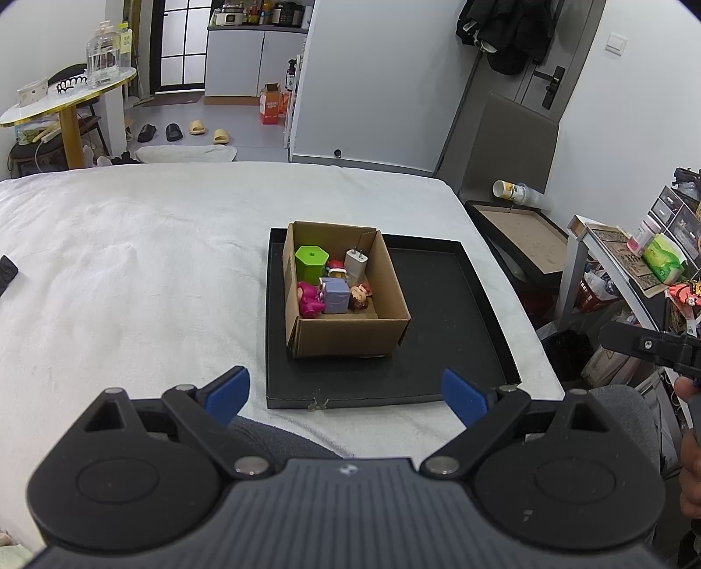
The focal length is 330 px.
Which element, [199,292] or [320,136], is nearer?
[199,292]

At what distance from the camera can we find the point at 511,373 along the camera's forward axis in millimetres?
497

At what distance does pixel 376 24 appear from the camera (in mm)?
1232

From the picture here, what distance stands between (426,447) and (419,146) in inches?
71.41

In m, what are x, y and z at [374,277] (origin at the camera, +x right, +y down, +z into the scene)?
(0.048, -0.026, 0.543)

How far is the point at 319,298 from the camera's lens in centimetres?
50.0

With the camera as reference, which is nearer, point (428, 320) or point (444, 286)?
point (428, 320)

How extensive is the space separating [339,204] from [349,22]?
4.068 feet

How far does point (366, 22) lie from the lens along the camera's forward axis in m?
1.222

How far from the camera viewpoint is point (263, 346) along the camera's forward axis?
46.1cm

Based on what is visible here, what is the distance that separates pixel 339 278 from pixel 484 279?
13.18 inches

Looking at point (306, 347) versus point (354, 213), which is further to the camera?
point (354, 213)

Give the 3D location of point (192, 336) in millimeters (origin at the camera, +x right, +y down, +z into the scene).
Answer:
(-226, 65, 444)

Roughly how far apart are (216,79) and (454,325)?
2789 mm

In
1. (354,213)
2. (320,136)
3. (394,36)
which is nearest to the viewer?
(354,213)

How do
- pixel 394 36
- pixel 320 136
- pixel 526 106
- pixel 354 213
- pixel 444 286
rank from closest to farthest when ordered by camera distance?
pixel 444 286
pixel 354 213
pixel 526 106
pixel 394 36
pixel 320 136

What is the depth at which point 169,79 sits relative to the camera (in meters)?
2.390

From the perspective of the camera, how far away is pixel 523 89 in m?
1.093

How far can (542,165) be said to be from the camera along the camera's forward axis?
1.011 m

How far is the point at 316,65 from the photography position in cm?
139.3

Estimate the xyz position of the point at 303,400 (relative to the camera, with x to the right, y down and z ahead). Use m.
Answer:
(-0.053, 0.135, 0.394)

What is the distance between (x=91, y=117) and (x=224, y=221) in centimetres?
131.7

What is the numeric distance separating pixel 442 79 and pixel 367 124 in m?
0.514
